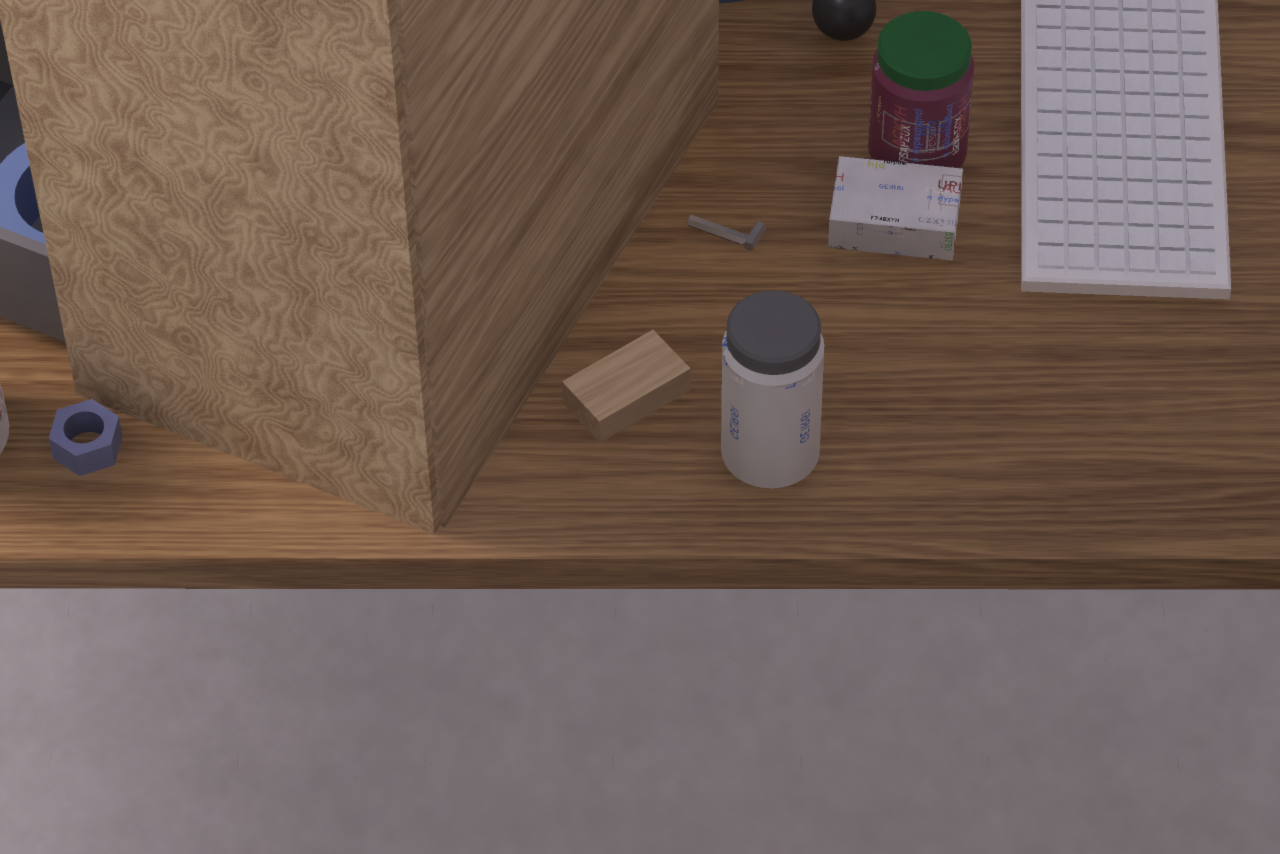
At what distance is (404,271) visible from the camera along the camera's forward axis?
6.892 ft

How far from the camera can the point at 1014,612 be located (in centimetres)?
341.0

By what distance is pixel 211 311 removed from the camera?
87.35 inches

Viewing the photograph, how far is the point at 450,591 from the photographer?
3.431 metres

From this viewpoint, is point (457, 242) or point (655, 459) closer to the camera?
point (457, 242)

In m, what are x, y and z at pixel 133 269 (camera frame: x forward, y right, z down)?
(2.223, -0.295, -0.092)

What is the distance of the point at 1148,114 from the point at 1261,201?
0.094 metres

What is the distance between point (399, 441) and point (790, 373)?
23.2cm

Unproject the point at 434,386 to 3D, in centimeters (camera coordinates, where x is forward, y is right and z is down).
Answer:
(218.7, -11.8, -2.3)

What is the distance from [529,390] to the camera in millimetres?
2349

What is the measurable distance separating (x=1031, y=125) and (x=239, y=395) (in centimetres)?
55.9

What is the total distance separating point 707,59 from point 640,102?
11.1 cm

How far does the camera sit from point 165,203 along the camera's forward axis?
2.158 meters

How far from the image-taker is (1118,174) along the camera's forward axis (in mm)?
2439

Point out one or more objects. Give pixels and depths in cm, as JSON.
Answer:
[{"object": "keyboard", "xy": [1123, 149], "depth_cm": 245.6}, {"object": "nut", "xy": [83, 423], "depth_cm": 233.2}]

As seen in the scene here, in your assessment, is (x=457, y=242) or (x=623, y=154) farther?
(x=623, y=154)

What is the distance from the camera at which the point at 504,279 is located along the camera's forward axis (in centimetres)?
223.5

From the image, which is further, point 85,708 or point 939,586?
point 85,708
